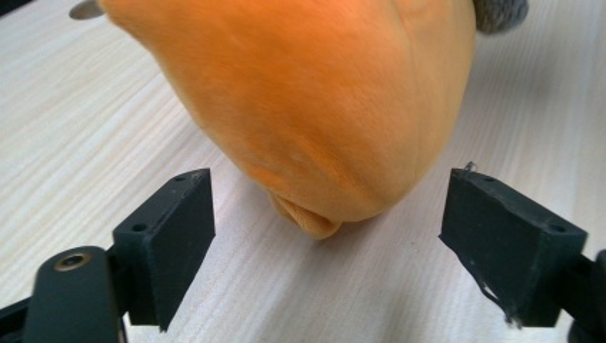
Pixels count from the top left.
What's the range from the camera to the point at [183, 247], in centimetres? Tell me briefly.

Maybe 7.9 cm.

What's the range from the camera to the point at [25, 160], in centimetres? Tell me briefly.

Maybe 18.8 cm.

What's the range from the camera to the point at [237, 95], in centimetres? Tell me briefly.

Maybe 6.7 cm.

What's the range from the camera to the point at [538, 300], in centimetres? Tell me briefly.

Maybe 6.4 cm.

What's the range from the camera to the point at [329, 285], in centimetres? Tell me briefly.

Maybe 12.8 cm.

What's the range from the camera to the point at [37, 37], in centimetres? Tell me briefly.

Maybe 27.9 cm.

